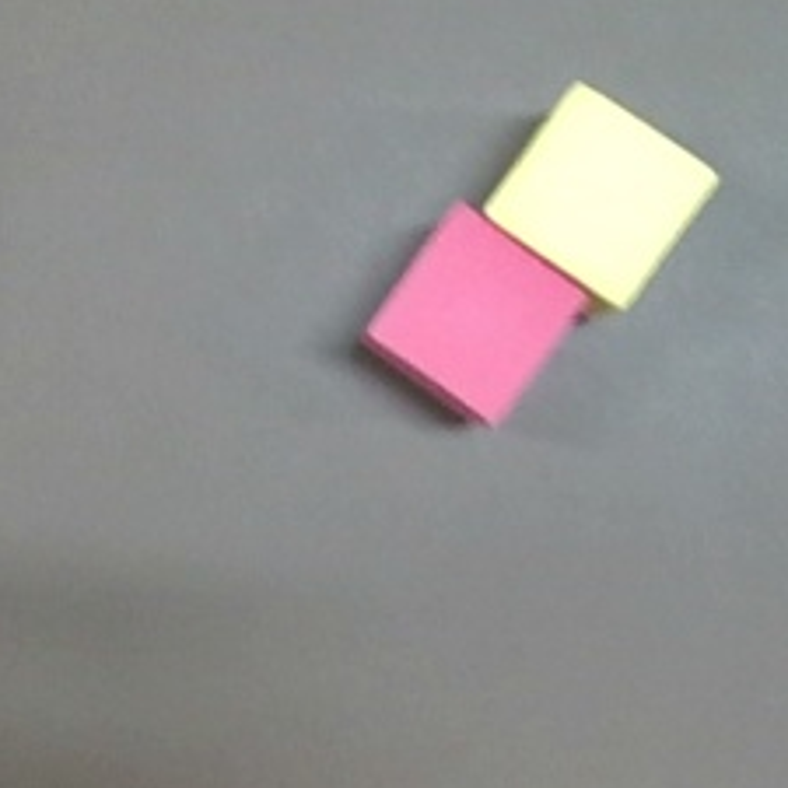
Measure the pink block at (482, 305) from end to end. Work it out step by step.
Physical size ≈ 6.3 cm
Endpoints: (422, 387), (524, 249)
Size in the image = sqrt((524 - 422)^2 + (387 - 249)^2) = 172 px
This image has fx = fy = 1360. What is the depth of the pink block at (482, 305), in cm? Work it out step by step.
Depth = focal length * physical size / size in the image = 1360 * 6.3 / 172 = 49.8 cm
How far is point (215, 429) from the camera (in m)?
0.574
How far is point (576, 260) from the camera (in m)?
0.497
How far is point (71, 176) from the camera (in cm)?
56.6
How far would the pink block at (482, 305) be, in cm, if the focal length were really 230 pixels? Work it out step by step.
Depth = focal length * physical size / size in the image = 230 * 6.3 / 172 = 8.4 cm
